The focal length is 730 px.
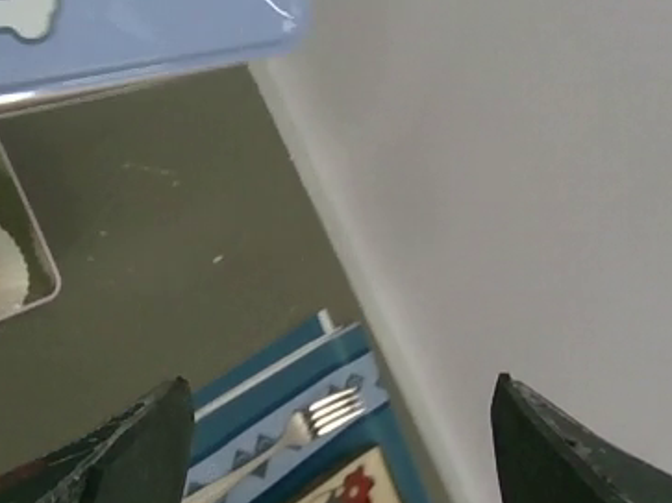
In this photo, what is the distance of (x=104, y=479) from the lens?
0.094 metres

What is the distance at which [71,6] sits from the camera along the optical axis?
0.174 m

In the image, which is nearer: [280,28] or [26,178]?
[280,28]

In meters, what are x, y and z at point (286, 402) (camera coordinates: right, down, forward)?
(-0.038, 0.114, 0.545)

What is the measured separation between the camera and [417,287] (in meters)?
0.631

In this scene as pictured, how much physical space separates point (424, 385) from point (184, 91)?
1.076 feet

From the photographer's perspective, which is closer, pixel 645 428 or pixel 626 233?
pixel 626 233

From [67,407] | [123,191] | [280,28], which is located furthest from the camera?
[123,191]

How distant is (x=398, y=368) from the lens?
64.7 centimetres

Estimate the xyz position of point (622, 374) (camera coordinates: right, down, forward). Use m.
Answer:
(0.219, 0.094, 0.541)

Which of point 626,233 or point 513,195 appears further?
point 513,195

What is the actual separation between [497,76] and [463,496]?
38.8 centimetres

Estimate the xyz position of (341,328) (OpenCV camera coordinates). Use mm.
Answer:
(5, 65, 607)

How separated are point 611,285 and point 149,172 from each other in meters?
0.340

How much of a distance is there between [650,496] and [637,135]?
0.433 meters

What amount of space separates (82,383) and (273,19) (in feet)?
1.016

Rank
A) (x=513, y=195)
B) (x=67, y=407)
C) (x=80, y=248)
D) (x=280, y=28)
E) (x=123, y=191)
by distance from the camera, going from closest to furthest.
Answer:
(x=280, y=28) → (x=67, y=407) → (x=80, y=248) → (x=123, y=191) → (x=513, y=195)

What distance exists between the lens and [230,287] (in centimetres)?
54.0

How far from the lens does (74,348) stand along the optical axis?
44.4 centimetres

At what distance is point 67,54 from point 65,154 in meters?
0.320

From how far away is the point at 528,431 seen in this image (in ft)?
0.387

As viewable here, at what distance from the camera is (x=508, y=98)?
519 millimetres

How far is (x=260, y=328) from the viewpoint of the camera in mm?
550
